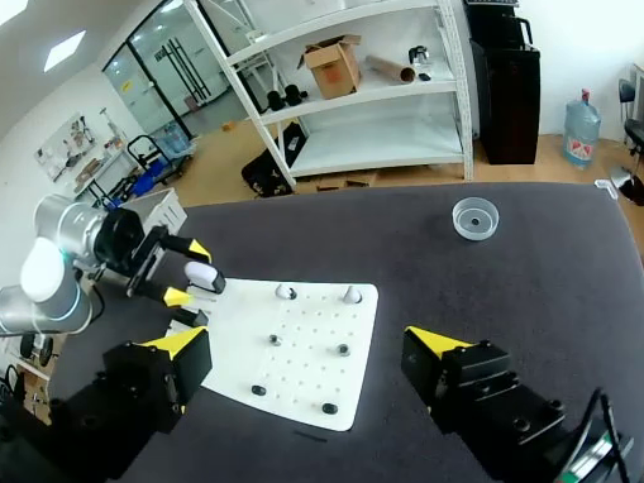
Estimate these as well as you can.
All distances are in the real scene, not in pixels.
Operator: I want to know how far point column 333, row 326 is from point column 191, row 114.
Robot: Approximately 4.48 metres.
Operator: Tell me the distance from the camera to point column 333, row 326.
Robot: Approximately 0.28 metres.
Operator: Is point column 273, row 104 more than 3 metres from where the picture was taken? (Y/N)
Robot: N.
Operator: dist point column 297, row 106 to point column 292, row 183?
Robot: Approximately 0.59 metres.
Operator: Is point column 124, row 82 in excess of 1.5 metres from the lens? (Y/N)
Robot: Y.
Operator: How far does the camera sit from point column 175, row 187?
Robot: Approximately 2.84 metres.
